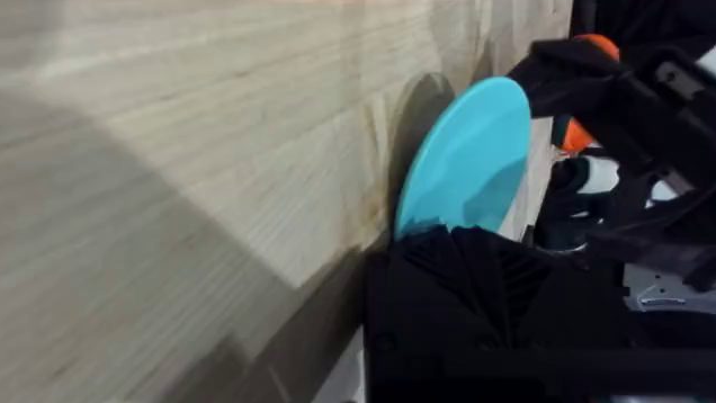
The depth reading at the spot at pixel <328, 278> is 0.14 metres.
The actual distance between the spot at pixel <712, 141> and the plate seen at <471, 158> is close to 0.14 metres.
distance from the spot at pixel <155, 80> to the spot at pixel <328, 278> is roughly 0.09 metres
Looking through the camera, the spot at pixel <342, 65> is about 0.13 metres away.
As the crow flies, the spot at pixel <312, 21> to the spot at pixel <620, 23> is 1.23 metres.
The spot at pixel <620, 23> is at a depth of 1.06 metres.
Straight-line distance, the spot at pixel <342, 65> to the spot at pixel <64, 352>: 0.10 metres.
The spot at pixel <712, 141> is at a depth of 0.23 metres.
